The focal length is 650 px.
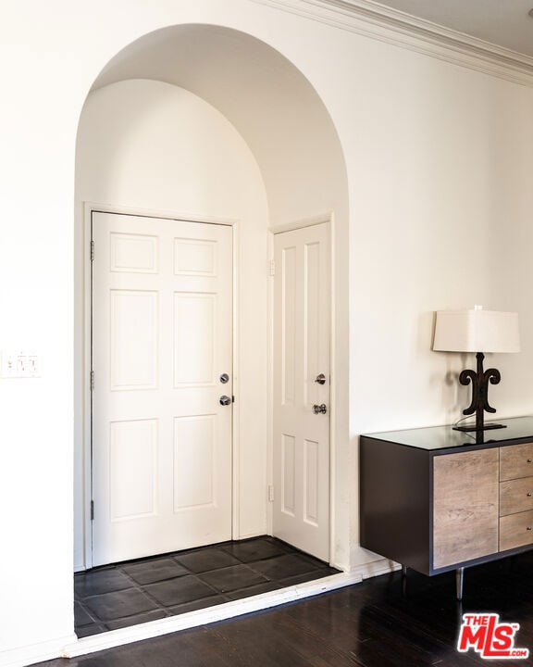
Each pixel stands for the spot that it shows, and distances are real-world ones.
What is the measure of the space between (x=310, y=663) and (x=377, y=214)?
7.05ft

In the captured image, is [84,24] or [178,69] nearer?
[84,24]

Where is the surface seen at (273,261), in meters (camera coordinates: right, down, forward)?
(0.04, -0.44, 4.00)

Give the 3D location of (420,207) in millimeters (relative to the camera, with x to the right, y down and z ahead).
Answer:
(851, -693, 3615)

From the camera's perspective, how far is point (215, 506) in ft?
12.7

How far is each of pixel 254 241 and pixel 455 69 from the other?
1528 millimetres

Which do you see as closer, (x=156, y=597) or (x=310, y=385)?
(x=156, y=597)

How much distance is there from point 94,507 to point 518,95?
351 cm

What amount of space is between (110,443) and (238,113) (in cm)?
198

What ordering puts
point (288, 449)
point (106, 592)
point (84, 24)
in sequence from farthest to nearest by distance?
point (288, 449) > point (106, 592) > point (84, 24)

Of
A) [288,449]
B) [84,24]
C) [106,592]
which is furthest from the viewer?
[288,449]

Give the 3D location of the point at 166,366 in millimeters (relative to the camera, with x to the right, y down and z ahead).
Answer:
(-570, 186, 3713)

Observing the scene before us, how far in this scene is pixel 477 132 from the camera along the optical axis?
3877 millimetres

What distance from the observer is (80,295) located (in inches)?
135

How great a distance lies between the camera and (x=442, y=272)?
3717 mm

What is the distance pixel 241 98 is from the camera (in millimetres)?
3598

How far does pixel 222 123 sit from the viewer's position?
3859mm

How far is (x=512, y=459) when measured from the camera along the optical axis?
10.8ft

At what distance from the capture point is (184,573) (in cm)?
337

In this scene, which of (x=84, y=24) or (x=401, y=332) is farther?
(x=401, y=332)

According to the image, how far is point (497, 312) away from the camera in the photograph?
350 cm

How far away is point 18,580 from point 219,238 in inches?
85.2

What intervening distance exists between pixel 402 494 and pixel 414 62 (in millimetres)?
2310
